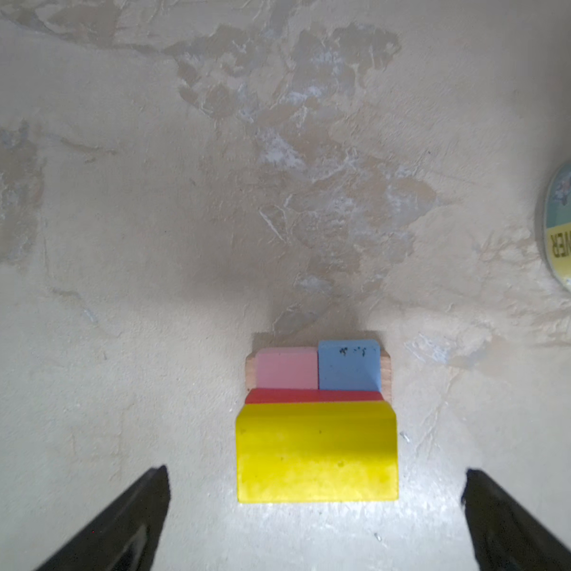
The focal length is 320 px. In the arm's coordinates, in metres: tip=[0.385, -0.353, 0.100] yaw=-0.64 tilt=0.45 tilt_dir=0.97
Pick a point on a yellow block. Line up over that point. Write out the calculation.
Yellow block: at (313, 450)
Going straight down, the gripper lands at: (314, 421)
Error right in the picture ≈ 0.000 m
Error up in the picture ≈ -0.010 m
Picture right, in the arm's axes = (cos(yaw), sin(yaw)) = (cos(-0.64), sin(-0.64)) = (0.802, -0.597)
Picture up, in the arm's axes = (-sin(yaw), cos(yaw)) = (0.597, 0.802)
Move = error right * picture right + error up * picture up = 0.000 * (0.802, -0.597) + (-0.010) * (0.597, 0.802) = (-0.006, -0.008) m
Goal = tip + move = (0.385, -0.353) + (-0.006, -0.008) = (0.379, -0.361) m
Distance to move = sqrt((-0.006)^2 + (-0.008)^2) = 0.010 m
Lined up before the move (within 0.02 m)? 0.010 < 0.02, so yes
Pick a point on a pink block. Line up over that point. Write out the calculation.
Pink block: at (284, 365)
Going straight down, the gripper lands at: (314, 421)
Error right in the picture ≈ -0.014 m
Error up in the picture ≈ 0.011 m
Picture right, in the arm's axes = (cos(yaw), sin(yaw)) = (cos(-0.64), sin(-0.64)) = (0.802, -0.597)
Picture up, in the arm's axes = (-sin(yaw), cos(yaw)) = (0.597, 0.802)
Move = error right * picture right + error up * picture up = -0.014 * (0.802, -0.597) + 0.011 * (0.597, 0.802) = (-0.005, 0.017) m
Goal = tip + move = (0.385, -0.353) + (-0.005, 0.017) = (0.380, -0.336) m
Distance to move = sqrt((-0.005)^2 + 0.017^2) = 0.018 m
Lined up before the move (within 0.02 m)? 0.018 < 0.02, so yes
